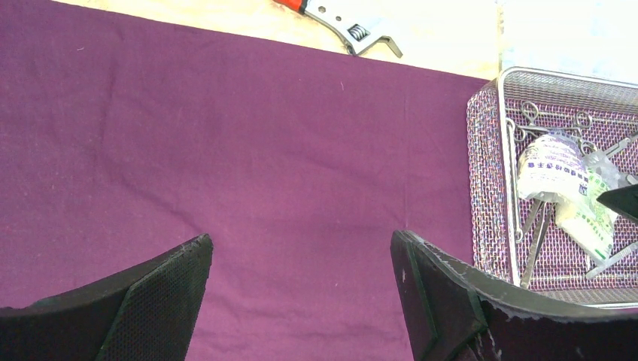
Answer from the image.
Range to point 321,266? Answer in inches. 12.9
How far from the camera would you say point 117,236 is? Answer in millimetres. 291
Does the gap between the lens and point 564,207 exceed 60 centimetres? no
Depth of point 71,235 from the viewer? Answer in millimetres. 283
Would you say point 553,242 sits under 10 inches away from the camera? no
